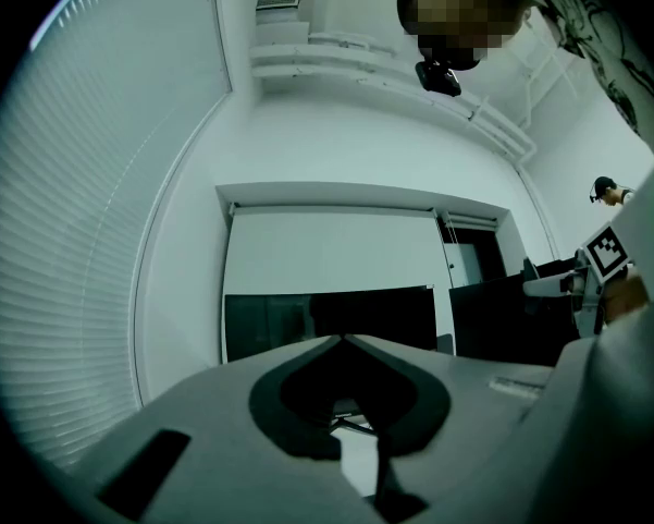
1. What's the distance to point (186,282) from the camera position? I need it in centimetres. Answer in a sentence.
Seen from the camera, point (186,282) lies at a depth of 53.8 centimetres.
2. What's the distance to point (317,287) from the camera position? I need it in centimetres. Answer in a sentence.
Seen from the camera, point (317,287) lies at a depth of 76.1 centimetres.
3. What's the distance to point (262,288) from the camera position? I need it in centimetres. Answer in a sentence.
Seen from the camera, point (262,288) lies at a depth of 73.8 centimetres.
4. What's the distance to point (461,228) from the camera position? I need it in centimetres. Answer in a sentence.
Seen from the camera, point (461,228) lies at a depth of 105.0 centimetres.
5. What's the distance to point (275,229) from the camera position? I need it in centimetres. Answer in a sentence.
Seen from the camera, point (275,229) lies at a depth of 82.7 centimetres.
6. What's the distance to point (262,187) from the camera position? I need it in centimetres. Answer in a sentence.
Seen from the camera, point (262,187) lies at a depth of 76.4 centimetres.
